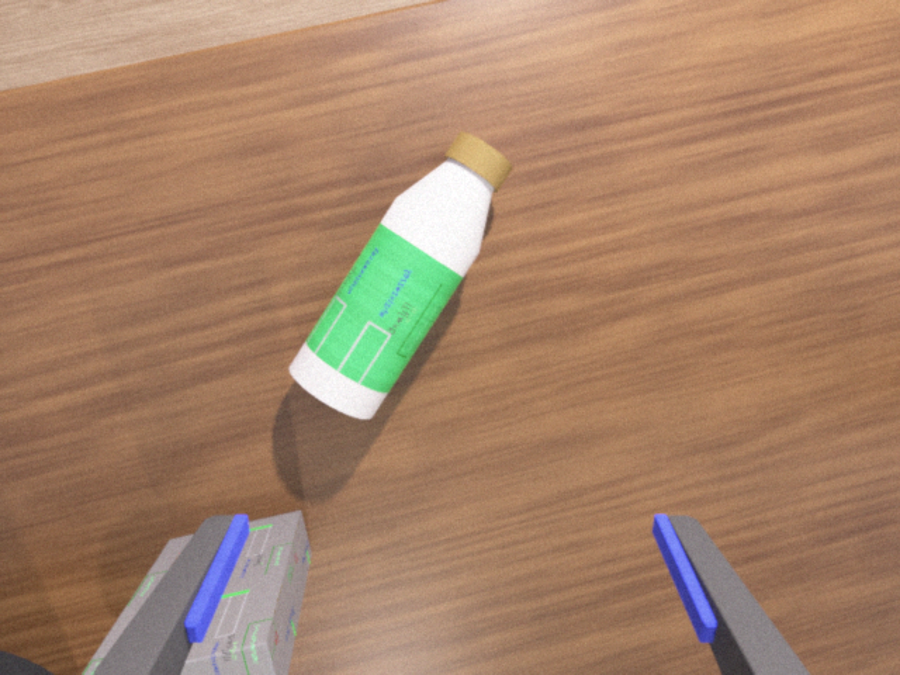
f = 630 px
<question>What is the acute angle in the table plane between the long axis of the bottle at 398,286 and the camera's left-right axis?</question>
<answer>57°</answer>
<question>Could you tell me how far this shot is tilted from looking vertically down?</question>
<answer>12°</answer>
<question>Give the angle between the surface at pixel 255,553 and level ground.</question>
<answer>90°</answer>
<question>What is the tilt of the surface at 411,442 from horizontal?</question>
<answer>0°</answer>
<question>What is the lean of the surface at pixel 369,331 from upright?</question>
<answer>84°</answer>
